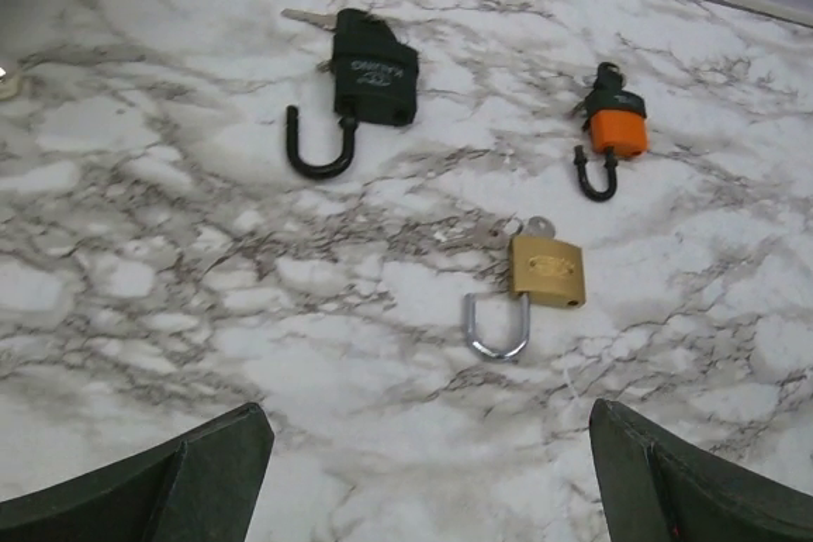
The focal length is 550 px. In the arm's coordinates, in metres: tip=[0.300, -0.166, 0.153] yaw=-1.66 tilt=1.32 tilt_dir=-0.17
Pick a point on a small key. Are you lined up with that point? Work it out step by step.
Small key: at (536, 225)
Going straight down, the gripper lands at: (358, 498)
Error right in the picture ≈ 0.105 m
Error up in the picture ≈ 0.180 m
Picture right, in the arm's axes = (cos(yaw), sin(yaw)) = (cos(-1.66), sin(-1.66)) = (-0.089, -0.996)
Picture up, in the arm's axes = (-sin(yaw), cos(yaw)) = (0.996, -0.089)
Move = error right * picture right + error up * picture up = 0.105 * (-0.089, -0.996) + 0.180 * (0.996, -0.089) = (0.170, -0.121) m
Goal = tip + move = (0.300, -0.166) + (0.170, -0.121) = (0.470, -0.287) m
Distance to move = sqrt(0.170^2 + (-0.121)^2) = 0.209 m
Lined up (within 0.02 m)? 0.209 >= 0.02, so no
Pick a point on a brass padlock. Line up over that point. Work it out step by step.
Brass padlock: at (546, 271)
Going straight down, the gripper lands at: (358, 498)
Error right in the picture ≈ 0.102 m
Error up in the picture ≈ 0.137 m
Picture right, in the arm's axes = (cos(yaw), sin(yaw)) = (cos(-1.66), sin(-1.66)) = (-0.089, -0.996)
Picture up, in the arm's axes = (-sin(yaw), cos(yaw)) = (0.996, -0.089)
Move = error right * picture right + error up * picture up = 0.102 * (-0.089, -0.996) + 0.137 * (0.996, -0.089) = (0.127, -0.114) m
Goal = tip + move = (0.300, -0.166) + (0.127, -0.114) = (0.427, -0.280) m
Distance to move = sqrt(0.127^2 + (-0.114)^2) = 0.171 m
Lined up already (within 0.02 m)? 0.171 >= 0.02, so no
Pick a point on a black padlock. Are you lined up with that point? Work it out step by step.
Black padlock: at (372, 82)
Going straight down, the gripper lands at: (358, 498)
Error right in the picture ≈ -0.013 m (as if seen from straight overhead; perspective puts the point's pixel right of the landing spot)
Error up in the picture ≈ 0.246 m
Picture right, in the arm's axes = (cos(yaw), sin(yaw)) = (cos(-1.66), sin(-1.66)) = (-0.089, -0.996)
Picture up, in the arm's axes = (-sin(yaw), cos(yaw)) = (0.996, -0.089)
Move = error right * picture right + error up * picture up = -0.013 * (-0.089, -0.996) + 0.246 * (0.996, -0.089) = (0.246, -0.009) m
Goal = tip + move = (0.300, -0.166) + (0.246, -0.009) = (0.546, -0.175) m
Distance to move = sqrt(0.246^2 + (-0.009)^2) = 0.246 m
Lined up (within 0.02 m)? 0.246 >= 0.02, so no
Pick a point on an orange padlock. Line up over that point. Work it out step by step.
Orange padlock: at (615, 130)
Going straight down, the gripper lands at: (358, 498)
Error right in the picture ≈ 0.163 m
Error up in the picture ≈ 0.262 m
Picture right, in the arm's axes = (cos(yaw), sin(yaw)) = (cos(-1.66), sin(-1.66)) = (-0.089, -0.996)
Picture up, in the arm's axes = (-sin(yaw), cos(yaw)) = (0.996, -0.089)
Move = error right * picture right + error up * picture up = 0.163 * (-0.089, -0.996) + 0.262 * (0.996, -0.089) = (0.246, -0.186) m
Goal = tip + move = (0.300, -0.166) + (0.246, -0.186) = (0.546, -0.352) m
Distance to move = sqrt(0.246^2 + (-0.186)^2) = 0.308 m
Lined up already (within 0.02 m)? 0.308 >= 0.02, so no
